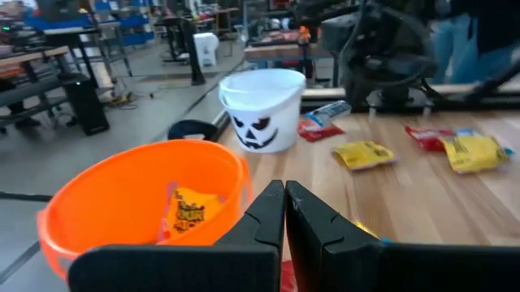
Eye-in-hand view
the white bucket seen at [258, 92]_width (cm) = 12.1
